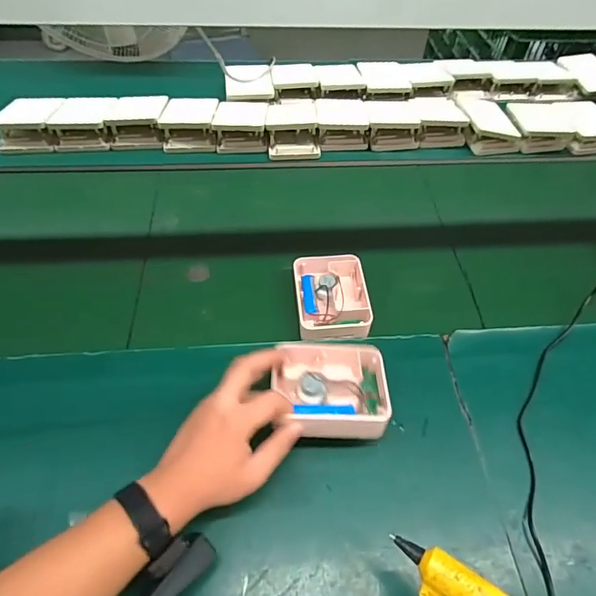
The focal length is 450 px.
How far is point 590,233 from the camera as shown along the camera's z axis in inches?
31.91

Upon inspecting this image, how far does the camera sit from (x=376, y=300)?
2.814ft

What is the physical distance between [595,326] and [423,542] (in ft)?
1.245

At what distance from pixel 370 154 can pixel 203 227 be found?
13.86 inches

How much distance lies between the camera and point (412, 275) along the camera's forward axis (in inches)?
33.14

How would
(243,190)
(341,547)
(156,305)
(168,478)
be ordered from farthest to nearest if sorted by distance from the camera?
(243,190) → (156,305) → (341,547) → (168,478)

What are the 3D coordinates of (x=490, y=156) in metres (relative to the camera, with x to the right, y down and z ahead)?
(0.396, -0.290, 0.914)

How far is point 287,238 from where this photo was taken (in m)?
0.861

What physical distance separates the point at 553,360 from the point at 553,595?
0.895 ft

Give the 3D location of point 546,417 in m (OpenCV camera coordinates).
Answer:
(0.307, 0.148, 0.554)

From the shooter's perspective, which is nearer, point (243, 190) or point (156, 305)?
point (156, 305)

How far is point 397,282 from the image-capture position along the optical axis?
85.0 cm

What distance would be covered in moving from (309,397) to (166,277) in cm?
30.5

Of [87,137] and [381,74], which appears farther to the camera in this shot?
[381,74]

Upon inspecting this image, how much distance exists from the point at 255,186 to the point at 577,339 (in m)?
0.578

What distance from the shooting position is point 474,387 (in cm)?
58.1

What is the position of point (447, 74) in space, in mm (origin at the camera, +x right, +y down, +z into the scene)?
(338, -508, 1009)

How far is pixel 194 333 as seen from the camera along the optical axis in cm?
65.2

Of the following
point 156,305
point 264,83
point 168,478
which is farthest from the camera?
point 264,83

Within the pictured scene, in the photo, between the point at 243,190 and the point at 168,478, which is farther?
the point at 243,190

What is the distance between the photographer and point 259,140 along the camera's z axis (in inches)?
34.46

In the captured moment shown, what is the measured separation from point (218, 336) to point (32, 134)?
582 mm

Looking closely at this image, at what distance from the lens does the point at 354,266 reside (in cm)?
67.4
